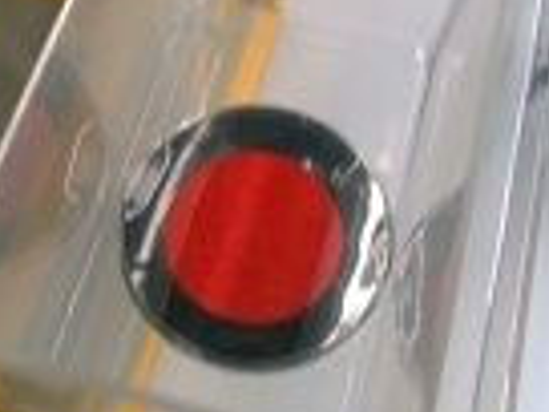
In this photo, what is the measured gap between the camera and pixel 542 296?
43.2 centimetres

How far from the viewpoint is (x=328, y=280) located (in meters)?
0.207

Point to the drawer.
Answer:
(421, 34)

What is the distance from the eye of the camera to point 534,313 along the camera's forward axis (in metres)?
0.429

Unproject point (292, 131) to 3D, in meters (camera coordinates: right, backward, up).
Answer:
(0.004, -0.218, 0.019)

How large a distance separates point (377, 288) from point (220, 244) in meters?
0.038

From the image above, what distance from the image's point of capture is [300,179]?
0.704 ft

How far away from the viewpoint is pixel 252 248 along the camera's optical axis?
0.209 meters

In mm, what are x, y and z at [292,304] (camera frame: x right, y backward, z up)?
(4, -205, -22)

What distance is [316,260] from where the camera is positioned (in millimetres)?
209

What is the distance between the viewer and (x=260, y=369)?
0.660 ft

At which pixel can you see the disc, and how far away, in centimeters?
(252, 236), 21.0 centimeters

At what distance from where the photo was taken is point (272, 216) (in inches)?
8.32
